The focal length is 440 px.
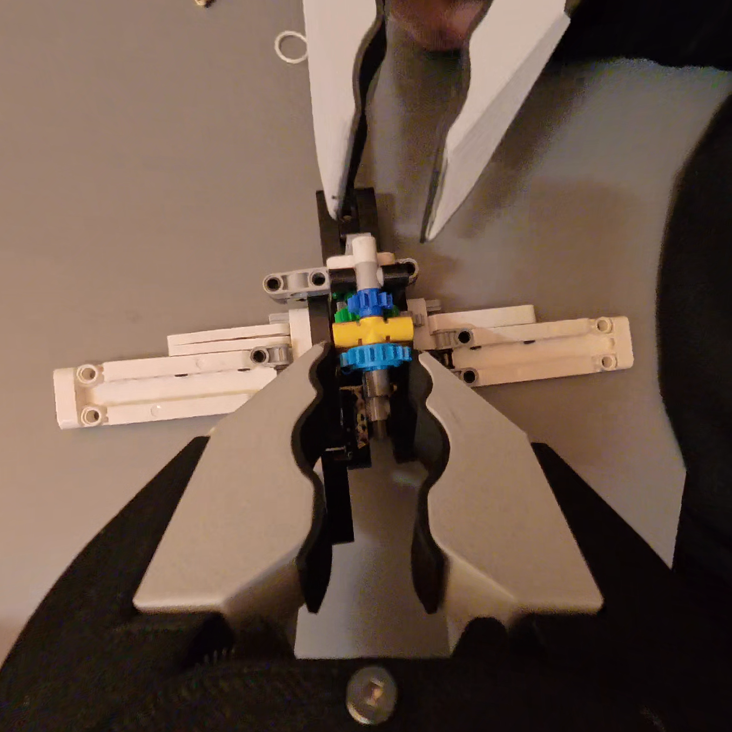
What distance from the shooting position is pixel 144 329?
18.6 centimetres

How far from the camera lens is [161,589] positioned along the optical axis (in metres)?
0.064

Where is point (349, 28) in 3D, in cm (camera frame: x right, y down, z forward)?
(-0.4, -8.9, 12.4)

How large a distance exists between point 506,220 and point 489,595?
18.6 cm

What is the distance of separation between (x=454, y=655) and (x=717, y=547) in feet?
0.612

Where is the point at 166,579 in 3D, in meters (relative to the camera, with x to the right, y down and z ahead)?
(-0.030, 0.033, 0.065)

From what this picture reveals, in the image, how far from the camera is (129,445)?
0.174 meters

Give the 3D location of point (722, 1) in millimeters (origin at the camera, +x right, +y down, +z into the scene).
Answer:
(167, -167, 211)

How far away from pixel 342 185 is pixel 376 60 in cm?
3.7

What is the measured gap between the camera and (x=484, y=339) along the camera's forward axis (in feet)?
0.612

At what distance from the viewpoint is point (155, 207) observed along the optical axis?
20.0 cm

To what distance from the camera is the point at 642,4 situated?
0.707 ft

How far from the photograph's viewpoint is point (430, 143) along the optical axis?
0.714ft

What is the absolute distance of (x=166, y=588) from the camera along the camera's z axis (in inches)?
2.52

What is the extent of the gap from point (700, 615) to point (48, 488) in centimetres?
20.2

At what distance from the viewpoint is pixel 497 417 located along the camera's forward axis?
101mm
